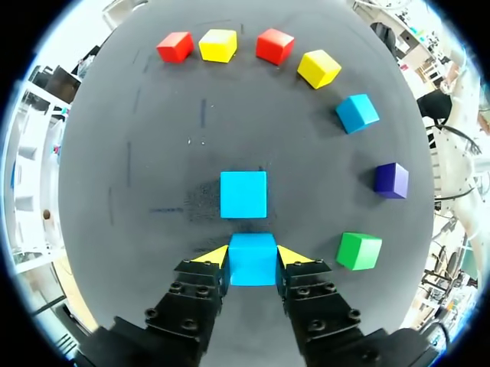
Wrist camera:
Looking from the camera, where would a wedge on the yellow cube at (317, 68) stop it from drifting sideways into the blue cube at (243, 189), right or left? left
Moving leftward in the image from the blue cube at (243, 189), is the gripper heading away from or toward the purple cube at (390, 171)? away from
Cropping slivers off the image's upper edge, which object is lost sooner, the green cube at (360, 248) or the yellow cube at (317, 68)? the yellow cube
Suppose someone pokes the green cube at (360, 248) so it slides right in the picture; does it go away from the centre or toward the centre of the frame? away from the centre
